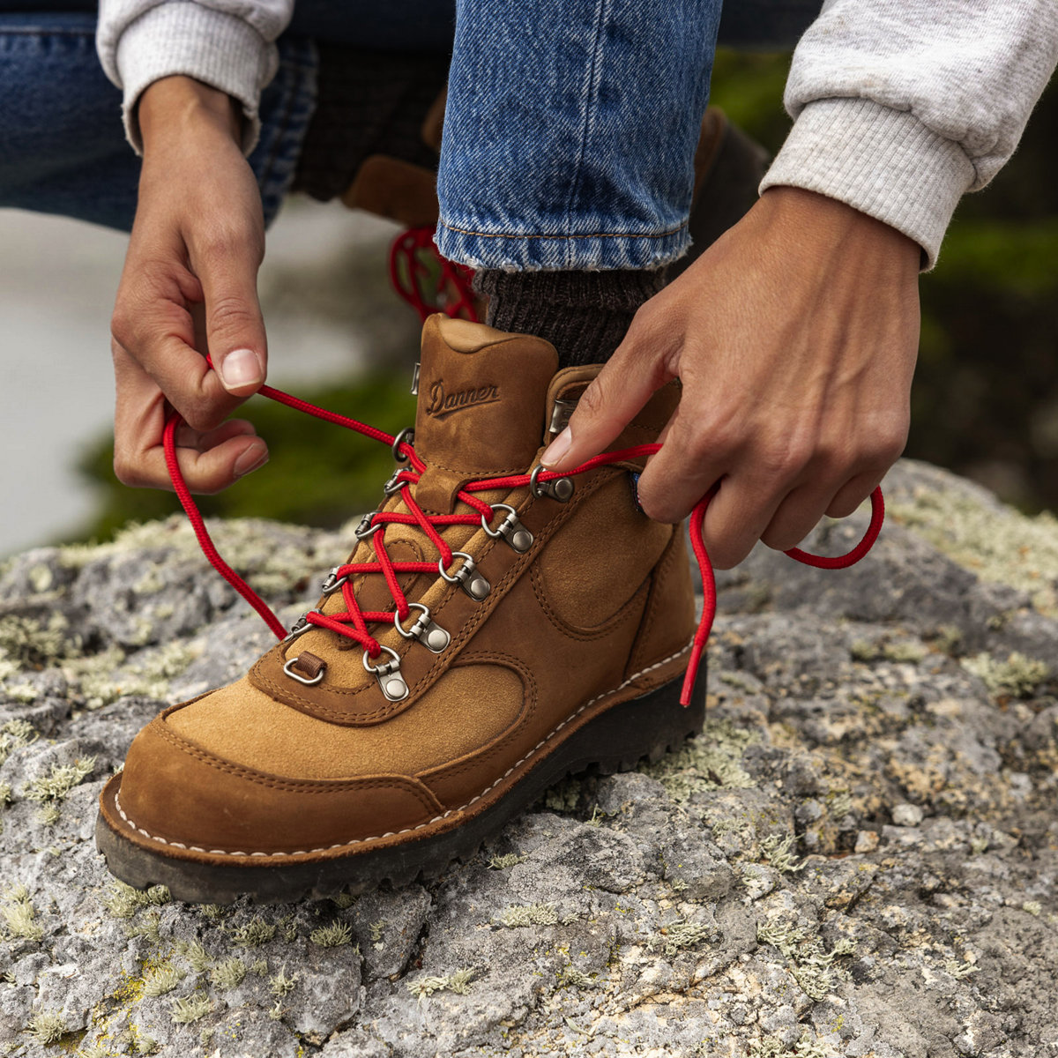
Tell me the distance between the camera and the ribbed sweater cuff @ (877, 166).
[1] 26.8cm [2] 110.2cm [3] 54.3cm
3
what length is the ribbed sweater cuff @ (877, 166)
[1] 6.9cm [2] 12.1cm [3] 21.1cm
1
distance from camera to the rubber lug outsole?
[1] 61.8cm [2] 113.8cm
1
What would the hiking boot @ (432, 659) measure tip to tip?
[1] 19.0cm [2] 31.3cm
2
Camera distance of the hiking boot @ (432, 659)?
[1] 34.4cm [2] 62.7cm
2
